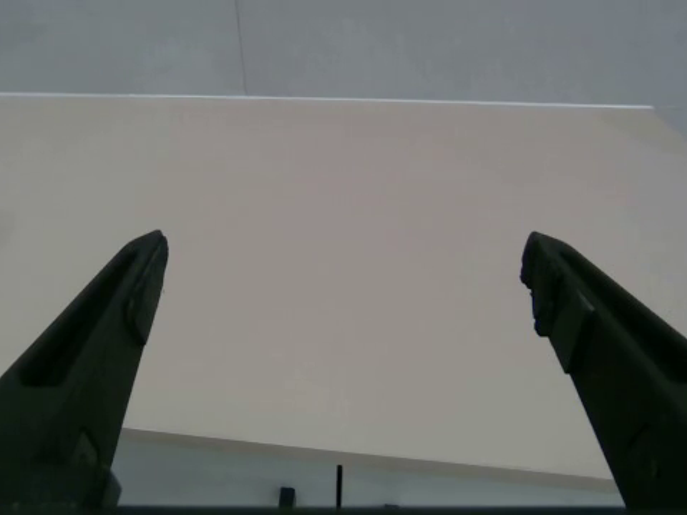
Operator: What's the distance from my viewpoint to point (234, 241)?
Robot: about 42.3cm
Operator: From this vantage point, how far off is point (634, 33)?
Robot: about 67.0cm
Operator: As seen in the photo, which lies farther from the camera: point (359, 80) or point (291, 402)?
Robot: point (359, 80)
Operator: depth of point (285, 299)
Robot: about 36.7cm
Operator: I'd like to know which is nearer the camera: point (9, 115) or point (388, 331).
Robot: point (388, 331)
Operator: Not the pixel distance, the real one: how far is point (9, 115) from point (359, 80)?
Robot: about 51.1cm
